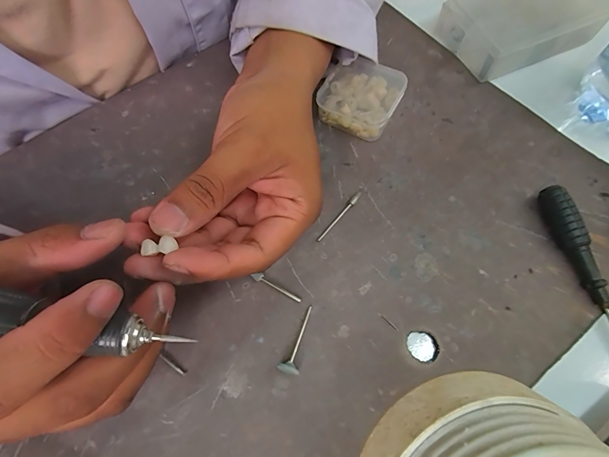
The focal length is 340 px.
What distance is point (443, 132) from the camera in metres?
0.261

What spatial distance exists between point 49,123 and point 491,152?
33.5 cm

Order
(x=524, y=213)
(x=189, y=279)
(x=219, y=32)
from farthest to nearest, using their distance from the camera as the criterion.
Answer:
(x=219, y=32)
(x=524, y=213)
(x=189, y=279)

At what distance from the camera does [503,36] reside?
0.834 ft

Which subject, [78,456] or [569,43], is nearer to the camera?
[78,456]

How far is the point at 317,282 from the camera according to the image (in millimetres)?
214

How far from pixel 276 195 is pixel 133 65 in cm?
17.8

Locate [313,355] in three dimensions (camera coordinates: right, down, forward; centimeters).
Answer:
(0.5, 7.4, 19.8)

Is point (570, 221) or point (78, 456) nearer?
point (78, 456)

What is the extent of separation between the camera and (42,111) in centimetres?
24.3

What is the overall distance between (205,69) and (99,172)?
0.117 m

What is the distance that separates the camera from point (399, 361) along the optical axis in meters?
0.195

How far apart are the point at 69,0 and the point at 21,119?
0.088m

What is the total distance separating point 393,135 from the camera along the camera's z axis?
26.0cm

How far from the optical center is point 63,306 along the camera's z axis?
0.357 ft

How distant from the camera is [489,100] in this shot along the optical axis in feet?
0.890

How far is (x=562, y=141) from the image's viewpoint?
0.251 m

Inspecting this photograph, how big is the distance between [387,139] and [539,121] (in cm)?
11.8

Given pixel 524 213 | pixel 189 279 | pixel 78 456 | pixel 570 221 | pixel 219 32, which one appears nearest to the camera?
pixel 189 279

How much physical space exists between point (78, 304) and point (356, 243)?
0.159 metres

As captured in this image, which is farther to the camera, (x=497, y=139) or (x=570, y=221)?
(x=497, y=139)

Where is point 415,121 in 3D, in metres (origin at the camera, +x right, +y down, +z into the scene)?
(0.088, -0.084, 0.266)

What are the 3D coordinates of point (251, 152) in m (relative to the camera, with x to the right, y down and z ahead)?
(-0.026, -0.037, 0.163)
